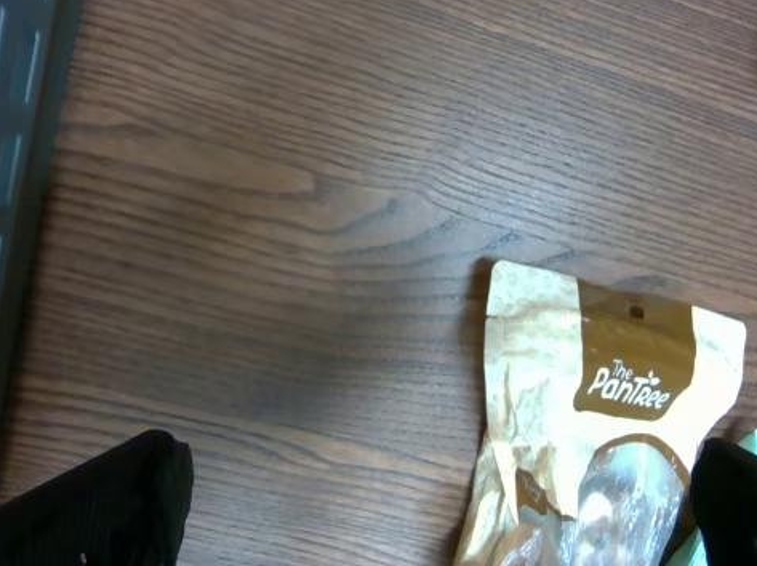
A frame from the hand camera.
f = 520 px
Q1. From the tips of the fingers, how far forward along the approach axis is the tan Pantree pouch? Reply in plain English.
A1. 12.4 cm from the fingertips.

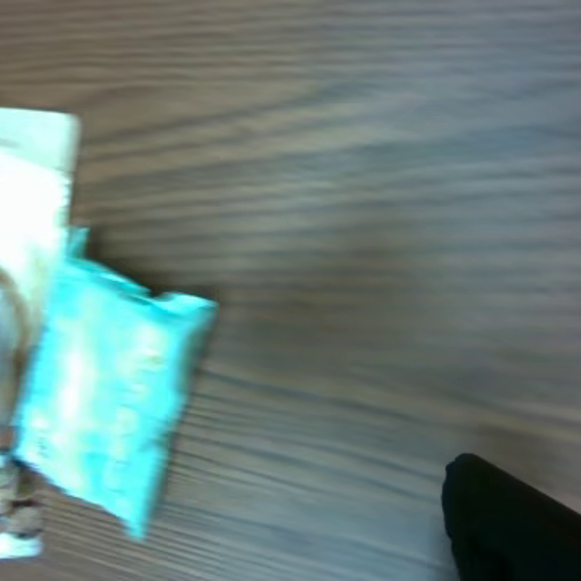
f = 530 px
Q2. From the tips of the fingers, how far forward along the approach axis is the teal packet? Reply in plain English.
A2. 10.6 cm from the fingertips.

